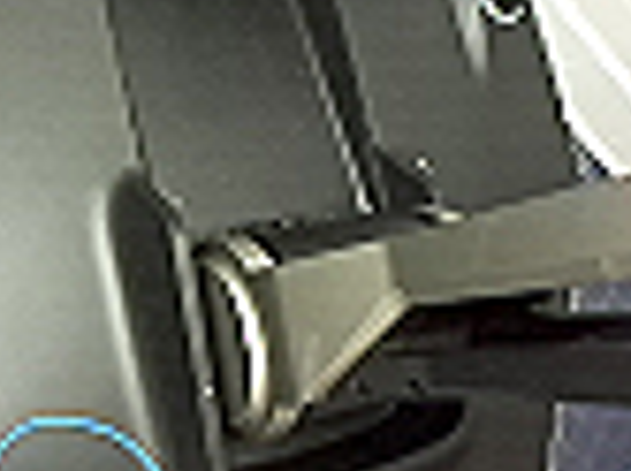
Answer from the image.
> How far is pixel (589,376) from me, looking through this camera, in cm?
25.3
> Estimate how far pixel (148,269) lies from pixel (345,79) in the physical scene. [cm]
25.3
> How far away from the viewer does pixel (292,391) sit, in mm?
347
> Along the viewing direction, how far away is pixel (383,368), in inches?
12.6
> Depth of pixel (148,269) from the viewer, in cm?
40.3
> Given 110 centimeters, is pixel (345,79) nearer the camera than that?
yes
